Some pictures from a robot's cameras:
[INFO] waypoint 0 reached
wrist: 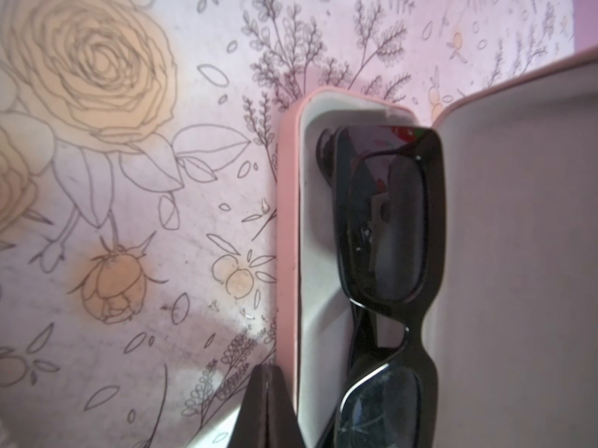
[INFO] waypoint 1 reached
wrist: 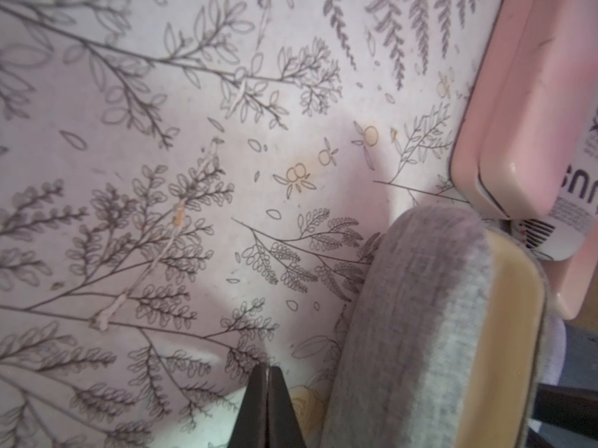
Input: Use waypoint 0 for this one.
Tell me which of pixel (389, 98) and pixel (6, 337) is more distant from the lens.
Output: pixel (389, 98)
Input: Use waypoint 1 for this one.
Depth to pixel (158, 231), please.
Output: 72 mm
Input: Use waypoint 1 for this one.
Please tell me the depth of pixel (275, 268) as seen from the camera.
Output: 97 mm
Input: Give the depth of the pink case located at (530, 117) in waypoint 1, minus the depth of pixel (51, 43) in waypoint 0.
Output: 71 mm
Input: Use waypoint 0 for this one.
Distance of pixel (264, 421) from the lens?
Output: 66 mm
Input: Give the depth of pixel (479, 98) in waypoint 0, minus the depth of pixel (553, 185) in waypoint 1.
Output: -50 mm
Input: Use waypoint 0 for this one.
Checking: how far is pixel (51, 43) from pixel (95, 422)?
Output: 96 mm
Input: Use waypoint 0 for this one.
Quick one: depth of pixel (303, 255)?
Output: 95 mm
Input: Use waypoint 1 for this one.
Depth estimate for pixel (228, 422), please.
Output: 94 mm
